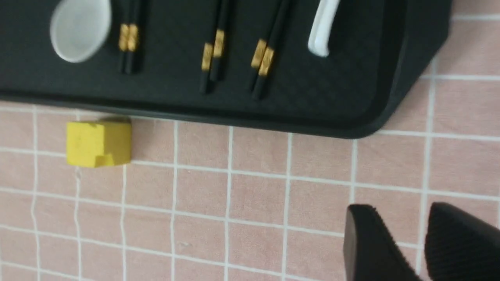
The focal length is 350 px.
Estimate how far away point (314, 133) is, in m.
0.268
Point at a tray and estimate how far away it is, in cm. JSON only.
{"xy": [336, 95], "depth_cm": 27.2}
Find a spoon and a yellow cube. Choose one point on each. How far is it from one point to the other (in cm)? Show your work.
Spoon: at (80, 22), depth ≈ 31.2 cm
Yellow cube: at (99, 139), depth ≈ 29.1 cm
Difference across the image ≈ 10.7 cm
Depth difference = 31.2 - 29.1 = 2.1 cm
Total distance = sqrt(difference across the image^2 + depth difference^2) = sqrt(10.7^2 + 2.1^2) = 10.9 cm
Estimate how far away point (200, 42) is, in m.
0.299
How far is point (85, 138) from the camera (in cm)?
29.4
